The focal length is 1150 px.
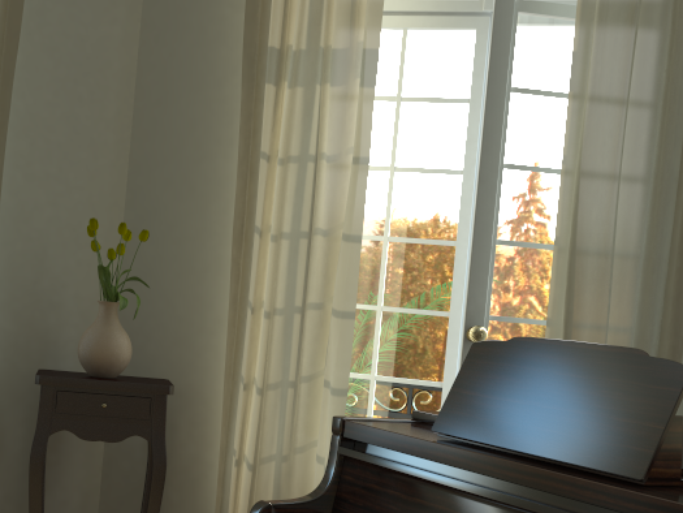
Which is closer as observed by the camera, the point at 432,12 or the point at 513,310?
the point at 513,310

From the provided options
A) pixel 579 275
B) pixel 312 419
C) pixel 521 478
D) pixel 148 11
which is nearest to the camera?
pixel 521 478

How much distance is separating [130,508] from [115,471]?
0.17m

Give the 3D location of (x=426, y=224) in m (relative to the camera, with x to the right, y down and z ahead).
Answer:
(0.34, -0.13, 4.83)

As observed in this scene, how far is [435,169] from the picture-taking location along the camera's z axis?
4.83 meters

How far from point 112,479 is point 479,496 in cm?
234

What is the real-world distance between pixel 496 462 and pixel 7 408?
246 centimetres

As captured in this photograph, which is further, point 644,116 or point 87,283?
point 87,283

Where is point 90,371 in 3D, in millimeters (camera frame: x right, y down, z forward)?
(-961, 440, 4338)

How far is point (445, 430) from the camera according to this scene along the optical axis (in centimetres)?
299

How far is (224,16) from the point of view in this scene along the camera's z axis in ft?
15.5

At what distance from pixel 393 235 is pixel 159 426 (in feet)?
4.21

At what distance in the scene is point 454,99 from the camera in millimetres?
4828

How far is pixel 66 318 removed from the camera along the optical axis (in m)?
4.64

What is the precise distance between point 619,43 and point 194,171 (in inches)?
66.5

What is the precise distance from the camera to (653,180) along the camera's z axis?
13.8ft

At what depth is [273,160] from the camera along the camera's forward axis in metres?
4.48

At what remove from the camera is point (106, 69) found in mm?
4728

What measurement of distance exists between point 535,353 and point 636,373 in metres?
0.33

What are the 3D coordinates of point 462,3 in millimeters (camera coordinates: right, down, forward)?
(482, -1023, 4835)

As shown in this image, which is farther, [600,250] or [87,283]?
[87,283]

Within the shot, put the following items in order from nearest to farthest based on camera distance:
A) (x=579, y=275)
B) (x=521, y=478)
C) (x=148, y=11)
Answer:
(x=521, y=478), (x=579, y=275), (x=148, y=11)

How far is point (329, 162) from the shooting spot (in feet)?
14.5
